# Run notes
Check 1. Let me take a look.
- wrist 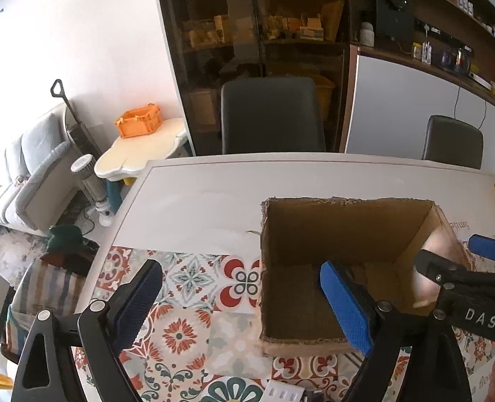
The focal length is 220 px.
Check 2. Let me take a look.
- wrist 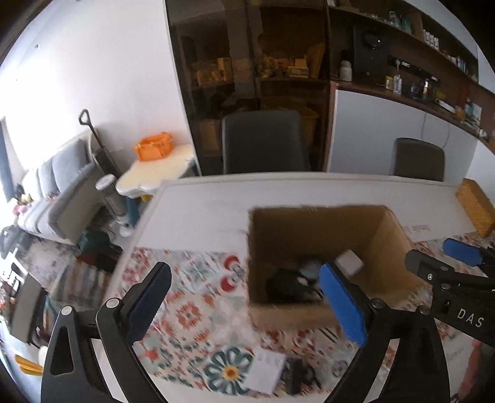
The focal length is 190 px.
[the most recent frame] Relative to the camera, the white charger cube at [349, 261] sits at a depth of 0.31 m.
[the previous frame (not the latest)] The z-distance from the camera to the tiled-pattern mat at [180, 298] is 0.31 m.
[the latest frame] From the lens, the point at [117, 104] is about 1.21 m away.
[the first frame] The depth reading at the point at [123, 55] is 1.06 m.
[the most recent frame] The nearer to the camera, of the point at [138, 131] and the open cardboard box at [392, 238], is the open cardboard box at [392, 238].
